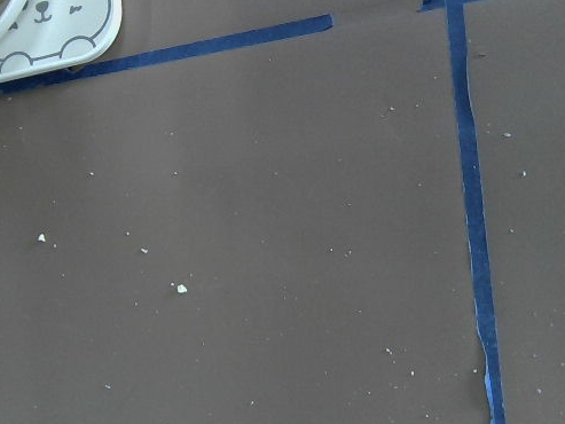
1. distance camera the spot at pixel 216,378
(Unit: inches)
14 in
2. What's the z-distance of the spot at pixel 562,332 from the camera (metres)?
0.29 m
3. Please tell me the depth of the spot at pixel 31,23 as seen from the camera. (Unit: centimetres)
40 cm
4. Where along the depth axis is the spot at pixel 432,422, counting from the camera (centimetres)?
31 cm
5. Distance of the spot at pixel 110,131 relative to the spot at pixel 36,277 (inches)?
5 in
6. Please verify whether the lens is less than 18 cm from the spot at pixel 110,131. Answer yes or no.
no
